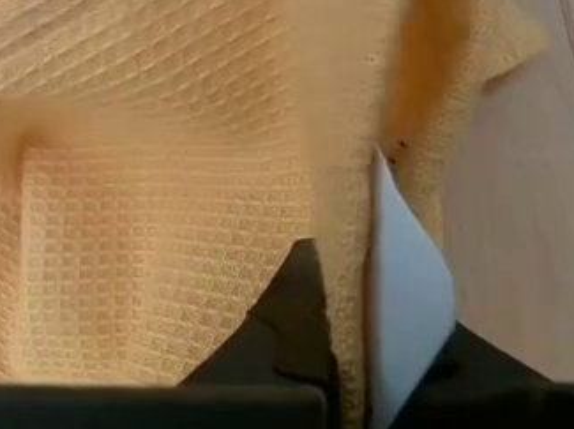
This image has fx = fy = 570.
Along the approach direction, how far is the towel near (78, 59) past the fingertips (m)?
Roughly 0.026 metres
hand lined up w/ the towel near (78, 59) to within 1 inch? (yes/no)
No
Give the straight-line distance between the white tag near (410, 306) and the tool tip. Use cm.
Roughly 3.6 centimetres
